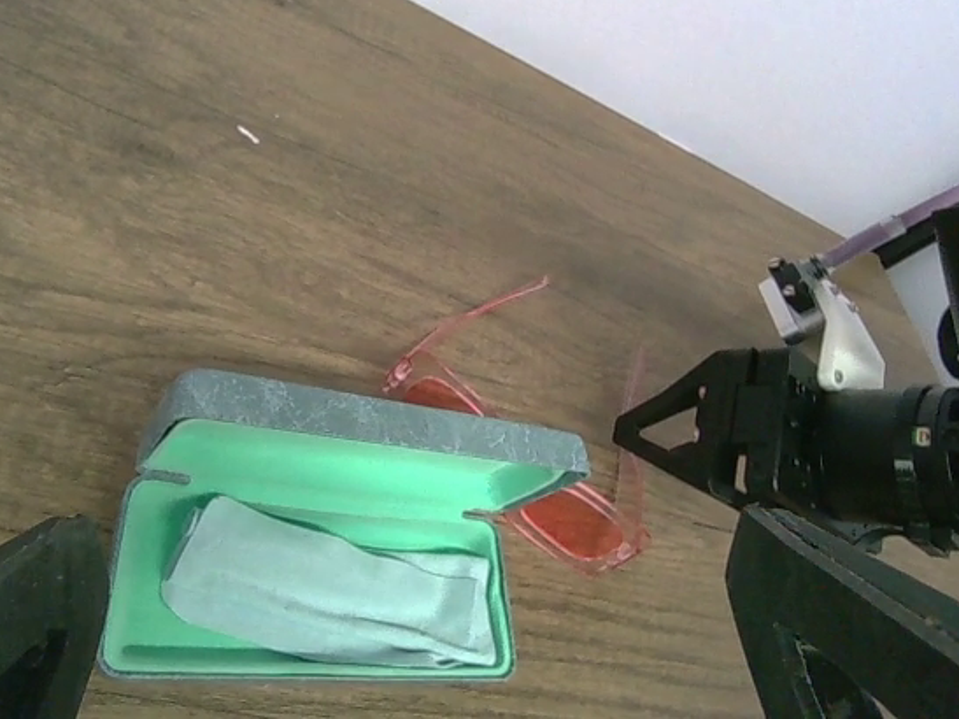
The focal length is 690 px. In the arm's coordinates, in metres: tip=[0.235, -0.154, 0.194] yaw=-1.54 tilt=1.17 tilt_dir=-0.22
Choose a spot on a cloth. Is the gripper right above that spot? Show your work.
Cloth: pixel (279, 586)
Where the gripper would land: (138, 716)
Offset right in the image ~ 0.039 m
Offset up in the image ~ 0.044 m
Image right, in the arm's axes = (cos(yaw), sin(yaw)) = (cos(-1.54), sin(-1.54)) = (0.031, -1.000)
Image up, in the arm's axes = (-sin(yaw), cos(yaw)) = (1.000, 0.031)
Move = offset right * image right + offset up * image up = 0.039 * (0.031, -1.000) + 0.044 * (1.000, 0.031) = (0.045, -0.038) m
New position = tip + move = (0.235, -0.154) + (0.045, -0.038) = (0.280, -0.192) m
Length of the move = sqrt(0.045**2 + (-0.038)**2) = 0.059 m
Lined up (within 0.02 m)? 0.059 >= 0.02, so no
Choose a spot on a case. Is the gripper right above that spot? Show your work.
Case: pixel (390, 474)
Where the gripper would land: (138, 716)
Offset right in the image ~ 0.071 m
Offset up in the image ~ 0.084 m
Image right, in the arm's axes = (cos(yaw), sin(yaw)) = (cos(-1.54), sin(-1.54)) = (0.031, -1.000)
Image up, in the arm's axes = (-sin(yaw), cos(yaw)) = (1.000, 0.031)
Move = offset right * image right + offset up * image up = 0.071 * (0.031, -1.000) + 0.084 * (1.000, 0.031) = (0.086, -0.068) m
New position = tip + move = (0.235, -0.154) + (0.086, -0.068) = (0.321, -0.222) m
Length of the move = sqrt(0.086**2 + (-0.068)**2) = 0.110 m
Lined up (within 0.02 m)? 0.110 >= 0.02, so no
